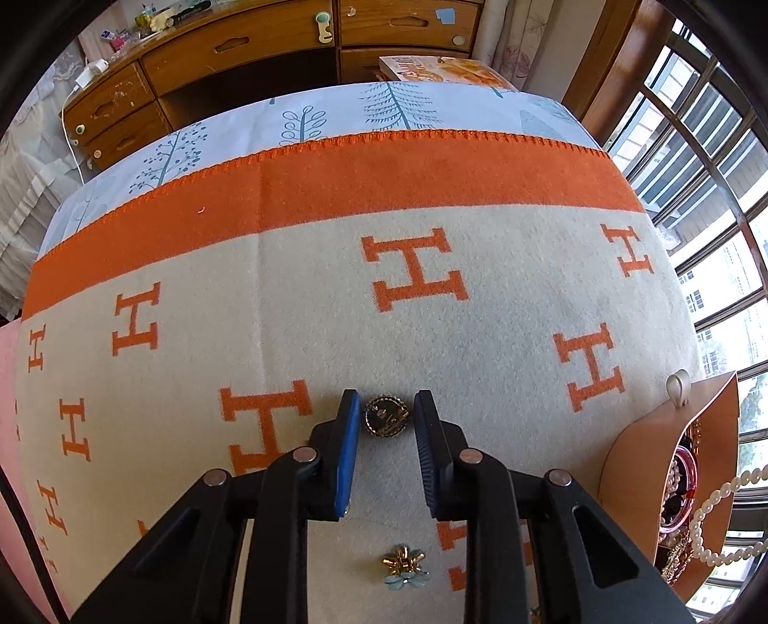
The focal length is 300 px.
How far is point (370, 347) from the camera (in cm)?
13.7
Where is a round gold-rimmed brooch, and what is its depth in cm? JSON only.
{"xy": [387, 418], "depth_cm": 12.4}
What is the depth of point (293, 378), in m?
0.13
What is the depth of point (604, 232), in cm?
16.5
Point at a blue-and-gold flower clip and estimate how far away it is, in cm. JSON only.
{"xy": [404, 568], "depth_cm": 10.3}
